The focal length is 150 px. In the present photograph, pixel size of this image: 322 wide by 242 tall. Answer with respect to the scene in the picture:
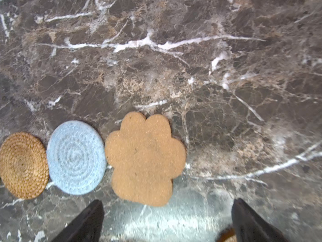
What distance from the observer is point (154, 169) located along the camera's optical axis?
21.1 centimetres

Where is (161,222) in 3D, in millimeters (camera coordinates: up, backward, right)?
(-136, -219, 2)

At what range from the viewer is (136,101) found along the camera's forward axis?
22.0cm

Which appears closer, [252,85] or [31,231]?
[252,85]

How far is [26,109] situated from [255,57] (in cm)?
35.4

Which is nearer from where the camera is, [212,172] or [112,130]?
[212,172]

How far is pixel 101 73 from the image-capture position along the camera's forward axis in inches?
9.06

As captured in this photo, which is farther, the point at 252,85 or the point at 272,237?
the point at 252,85

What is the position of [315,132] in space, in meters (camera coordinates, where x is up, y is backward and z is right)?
(-0.012, -0.169, 0.180)

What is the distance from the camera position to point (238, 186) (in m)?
0.191

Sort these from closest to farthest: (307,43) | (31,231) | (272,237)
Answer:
1. (272,237)
2. (307,43)
3. (31,231)

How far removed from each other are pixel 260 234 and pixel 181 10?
22.6 centimetres

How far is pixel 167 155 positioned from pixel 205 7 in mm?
186

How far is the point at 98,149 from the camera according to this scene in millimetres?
231

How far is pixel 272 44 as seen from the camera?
17.6cm

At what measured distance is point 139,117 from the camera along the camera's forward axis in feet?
0.696

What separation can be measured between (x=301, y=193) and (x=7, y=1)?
0.508 metres

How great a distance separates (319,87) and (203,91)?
5.06 inches

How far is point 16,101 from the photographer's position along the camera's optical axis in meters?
0.270

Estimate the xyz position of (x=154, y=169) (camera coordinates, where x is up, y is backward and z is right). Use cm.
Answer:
(-6.3, -21.1, -0.9)

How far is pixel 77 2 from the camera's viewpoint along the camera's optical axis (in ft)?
0.767

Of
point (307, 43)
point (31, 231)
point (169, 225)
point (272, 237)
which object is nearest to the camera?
point (272, 237)

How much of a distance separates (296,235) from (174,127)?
0.632ft
